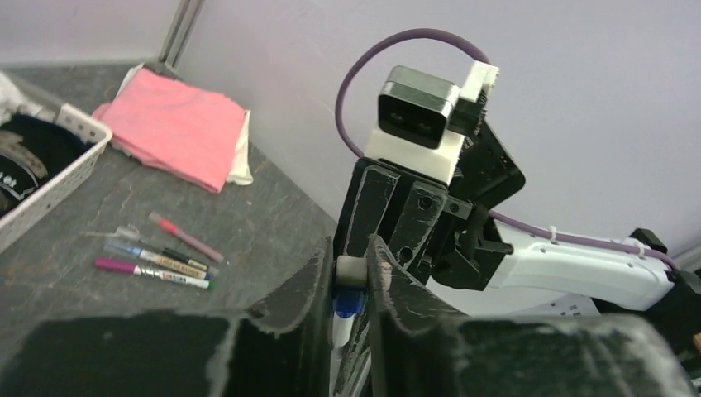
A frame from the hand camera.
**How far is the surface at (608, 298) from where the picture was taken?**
~36.6 cm

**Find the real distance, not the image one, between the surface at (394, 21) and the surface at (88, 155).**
~51.7 cm

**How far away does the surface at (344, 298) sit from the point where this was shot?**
~12.8 cm

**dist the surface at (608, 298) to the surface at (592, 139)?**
~34.2 cm

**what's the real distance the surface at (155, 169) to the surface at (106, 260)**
~19.1 cm

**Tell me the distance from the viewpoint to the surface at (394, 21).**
~63.7 cm

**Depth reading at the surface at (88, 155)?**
~41.9 cm

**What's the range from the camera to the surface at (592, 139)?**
~60.2 cm

